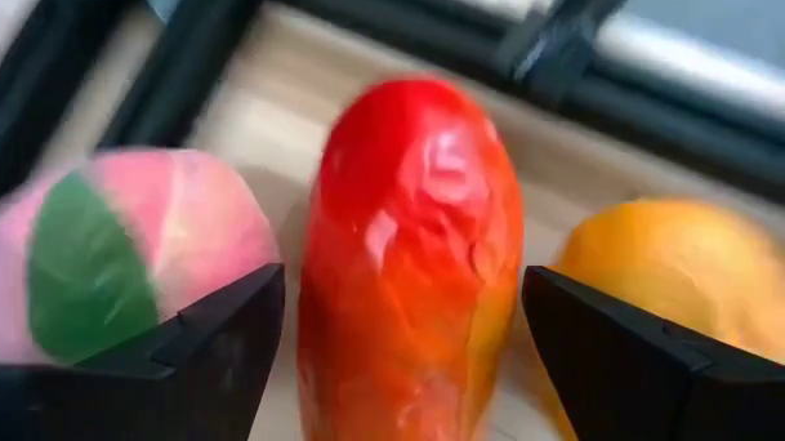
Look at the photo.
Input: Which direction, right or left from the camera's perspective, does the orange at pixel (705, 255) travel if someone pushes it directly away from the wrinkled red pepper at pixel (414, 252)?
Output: right
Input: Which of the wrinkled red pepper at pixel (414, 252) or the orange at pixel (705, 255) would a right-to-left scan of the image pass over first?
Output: the orange
